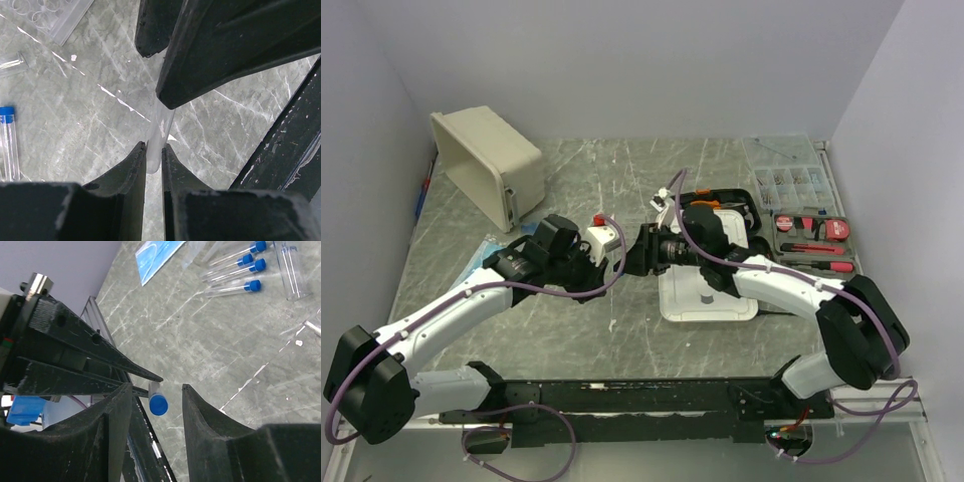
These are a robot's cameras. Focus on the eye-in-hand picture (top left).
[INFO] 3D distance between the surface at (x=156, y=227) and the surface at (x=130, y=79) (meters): 0.190
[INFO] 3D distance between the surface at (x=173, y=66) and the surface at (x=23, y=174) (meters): 0.243
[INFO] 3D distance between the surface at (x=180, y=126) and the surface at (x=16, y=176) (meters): 0.195
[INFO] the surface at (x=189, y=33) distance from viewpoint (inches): 2.6
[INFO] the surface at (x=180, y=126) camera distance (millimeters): 271
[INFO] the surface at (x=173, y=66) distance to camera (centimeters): 7.5
